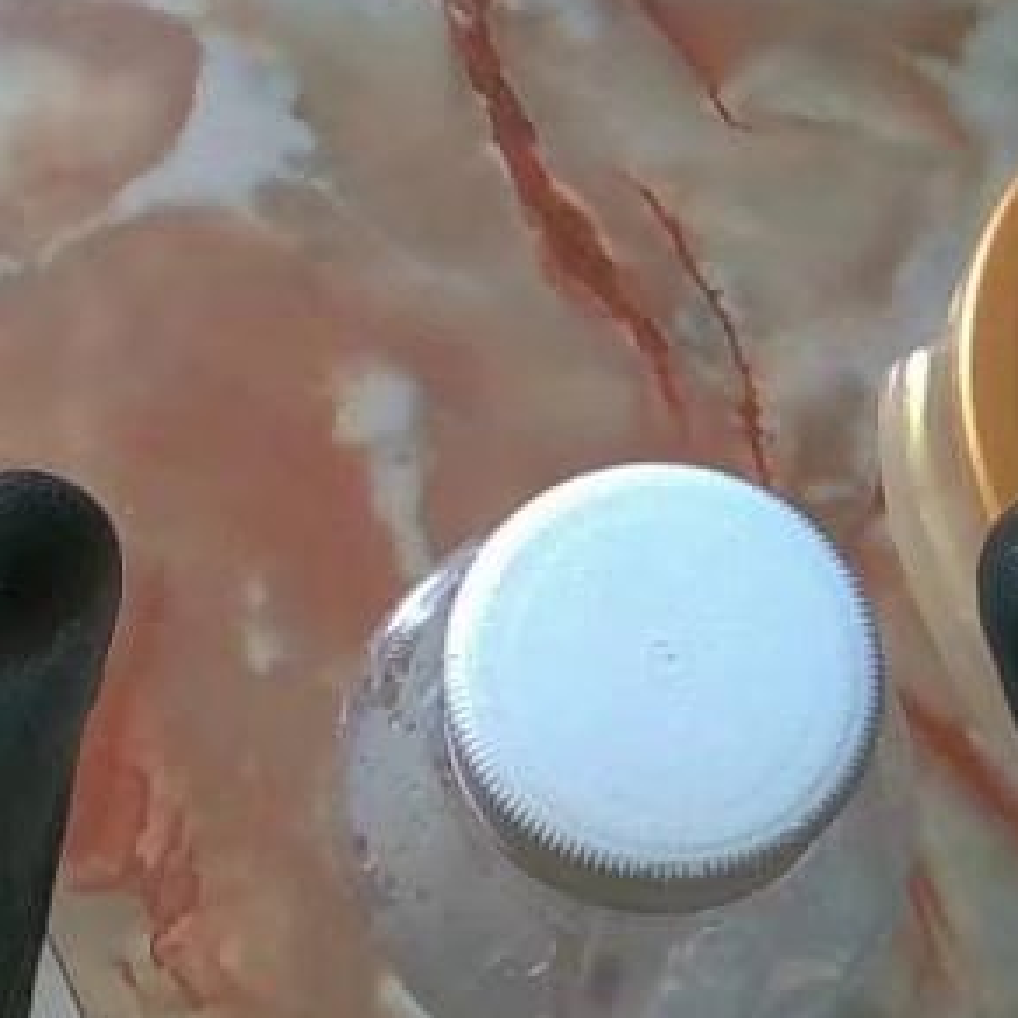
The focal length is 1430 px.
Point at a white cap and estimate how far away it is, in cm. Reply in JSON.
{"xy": [662, 683], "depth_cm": 9.5}
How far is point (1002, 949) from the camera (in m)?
0.208
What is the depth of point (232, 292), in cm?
25.8
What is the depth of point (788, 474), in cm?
24.1
